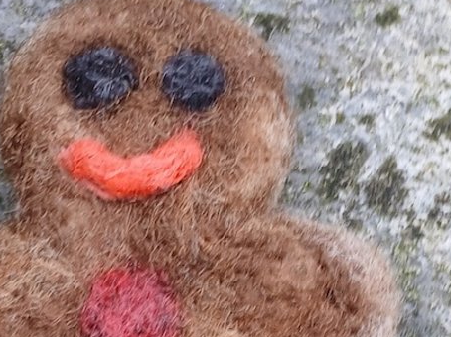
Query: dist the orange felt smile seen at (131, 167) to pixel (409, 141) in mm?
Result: 49mm
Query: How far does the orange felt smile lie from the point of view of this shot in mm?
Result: 195mm
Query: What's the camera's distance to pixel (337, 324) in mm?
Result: 197mm
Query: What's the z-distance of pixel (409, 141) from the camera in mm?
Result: 221mm
